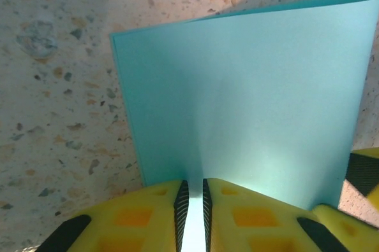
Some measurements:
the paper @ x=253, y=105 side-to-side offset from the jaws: 22 mm right
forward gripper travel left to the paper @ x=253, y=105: 13 mm
